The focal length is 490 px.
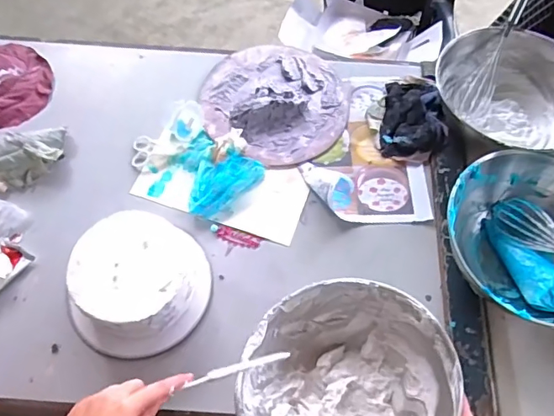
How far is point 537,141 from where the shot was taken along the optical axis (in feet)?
2.566

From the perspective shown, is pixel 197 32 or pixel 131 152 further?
pixel 197 32

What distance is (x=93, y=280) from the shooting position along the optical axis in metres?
0.600

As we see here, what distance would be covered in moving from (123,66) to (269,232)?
0.391 meters

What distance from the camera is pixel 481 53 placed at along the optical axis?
2.606ft

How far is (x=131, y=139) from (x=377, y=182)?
395 millimetres

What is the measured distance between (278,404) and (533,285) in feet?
1.183

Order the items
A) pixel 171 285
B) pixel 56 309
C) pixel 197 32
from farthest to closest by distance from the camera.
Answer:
pixel 197 32 → pixel 56 309 → pixel 171 285

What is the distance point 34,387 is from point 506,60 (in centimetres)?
84.7

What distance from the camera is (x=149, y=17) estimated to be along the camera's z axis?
176.8 cm

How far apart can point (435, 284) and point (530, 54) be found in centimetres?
41.0

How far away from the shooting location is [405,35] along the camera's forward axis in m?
1.268

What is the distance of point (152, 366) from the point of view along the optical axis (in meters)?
0.637

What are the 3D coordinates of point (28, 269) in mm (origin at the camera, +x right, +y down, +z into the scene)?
(-345, 86, 686)

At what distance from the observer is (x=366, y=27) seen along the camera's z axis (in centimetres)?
132.0

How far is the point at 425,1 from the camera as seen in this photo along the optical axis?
1.306 meters

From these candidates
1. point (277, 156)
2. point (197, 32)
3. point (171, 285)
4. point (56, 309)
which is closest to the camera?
point (171, 285)

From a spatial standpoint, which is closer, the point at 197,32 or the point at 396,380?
the point at 396,380

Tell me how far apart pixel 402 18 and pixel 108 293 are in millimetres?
1075

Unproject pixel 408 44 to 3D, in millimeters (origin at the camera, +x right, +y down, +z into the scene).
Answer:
(341, -422, 1275)

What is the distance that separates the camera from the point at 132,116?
813 mm

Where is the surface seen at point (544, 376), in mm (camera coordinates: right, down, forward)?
(338, 212, 626)

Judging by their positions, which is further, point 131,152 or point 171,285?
point 131,152
